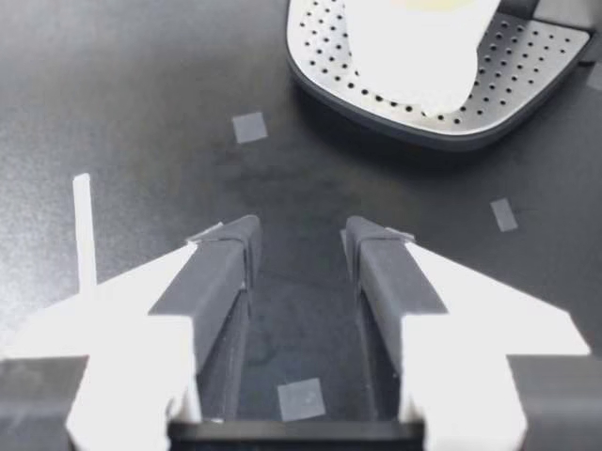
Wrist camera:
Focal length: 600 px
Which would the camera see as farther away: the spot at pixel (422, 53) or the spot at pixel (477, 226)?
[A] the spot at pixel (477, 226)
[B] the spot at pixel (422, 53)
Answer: A
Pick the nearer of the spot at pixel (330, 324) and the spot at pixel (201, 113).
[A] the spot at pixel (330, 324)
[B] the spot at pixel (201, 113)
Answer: A
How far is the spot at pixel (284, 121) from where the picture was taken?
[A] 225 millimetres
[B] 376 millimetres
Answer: B
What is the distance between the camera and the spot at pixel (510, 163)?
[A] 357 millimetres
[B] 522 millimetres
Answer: A
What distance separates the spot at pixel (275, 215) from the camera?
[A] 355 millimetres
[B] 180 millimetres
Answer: A
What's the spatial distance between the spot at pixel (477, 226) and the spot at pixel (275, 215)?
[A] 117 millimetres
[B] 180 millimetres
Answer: A
